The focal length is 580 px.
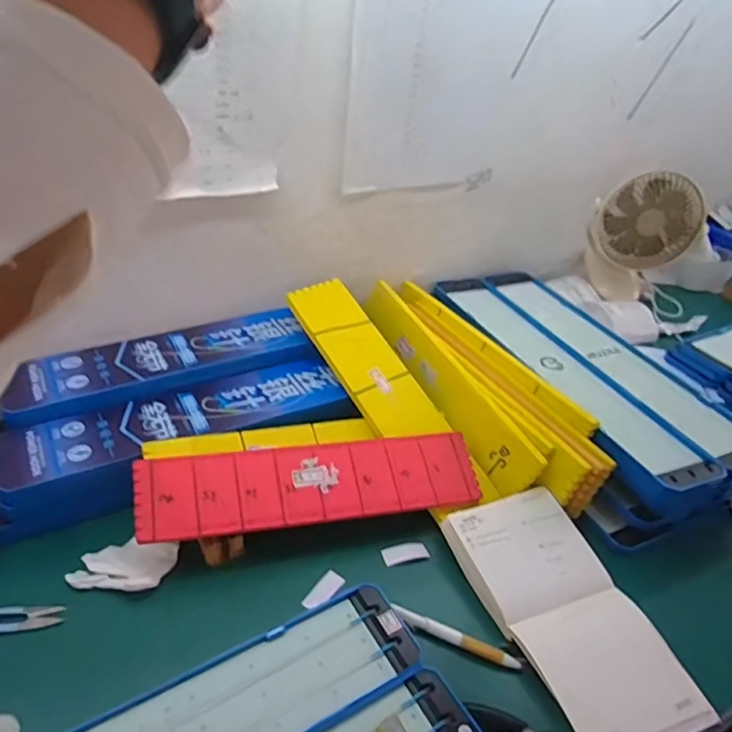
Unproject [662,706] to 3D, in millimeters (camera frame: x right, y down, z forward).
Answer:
(246, 284, 489)

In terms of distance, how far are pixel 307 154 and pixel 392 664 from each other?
550mm

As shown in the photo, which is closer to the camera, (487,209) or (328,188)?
(328,188)

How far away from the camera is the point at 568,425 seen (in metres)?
0.662

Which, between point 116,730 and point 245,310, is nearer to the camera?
point 116,730

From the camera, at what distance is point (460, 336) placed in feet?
2.566

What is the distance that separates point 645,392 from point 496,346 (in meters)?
0.188

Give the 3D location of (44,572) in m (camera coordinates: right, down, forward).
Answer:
(-0.299, 0.192, 0.516)

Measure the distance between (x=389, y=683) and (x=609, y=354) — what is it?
534 mm

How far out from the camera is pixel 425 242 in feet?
2.838

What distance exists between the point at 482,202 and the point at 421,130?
167mm

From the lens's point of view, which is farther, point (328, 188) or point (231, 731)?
point (328, 188)

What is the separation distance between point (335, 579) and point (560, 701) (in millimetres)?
216

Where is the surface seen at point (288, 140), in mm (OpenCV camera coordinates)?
(-89, -256, 673)

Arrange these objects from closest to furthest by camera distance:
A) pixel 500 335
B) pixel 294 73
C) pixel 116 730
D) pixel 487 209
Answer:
pixel 116 730, pixel 294 73, pixel 500 335, pixel 487 209

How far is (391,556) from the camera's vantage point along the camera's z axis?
0.586 m

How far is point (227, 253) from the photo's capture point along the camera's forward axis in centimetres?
71.8

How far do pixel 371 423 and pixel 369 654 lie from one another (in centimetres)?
25.6

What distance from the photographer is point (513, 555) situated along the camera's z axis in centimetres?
57.6

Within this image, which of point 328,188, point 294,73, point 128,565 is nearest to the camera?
point 128,565

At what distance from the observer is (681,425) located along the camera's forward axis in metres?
0.719

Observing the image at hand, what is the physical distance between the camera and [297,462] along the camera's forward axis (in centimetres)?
58.8

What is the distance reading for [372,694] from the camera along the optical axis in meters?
0.459
